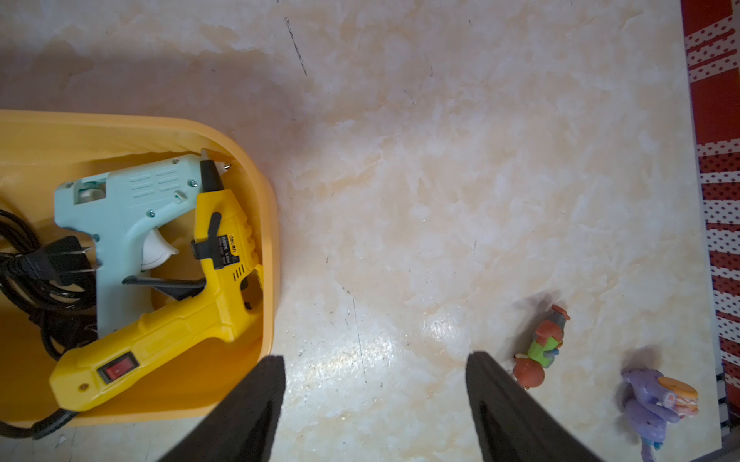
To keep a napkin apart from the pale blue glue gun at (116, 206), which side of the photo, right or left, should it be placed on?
right

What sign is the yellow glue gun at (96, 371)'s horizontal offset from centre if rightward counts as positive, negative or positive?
negative

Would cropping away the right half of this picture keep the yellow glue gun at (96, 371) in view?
yes

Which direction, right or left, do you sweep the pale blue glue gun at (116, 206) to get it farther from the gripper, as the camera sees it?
left

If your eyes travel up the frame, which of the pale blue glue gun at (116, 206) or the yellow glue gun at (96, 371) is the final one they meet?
the pale blue glue gun

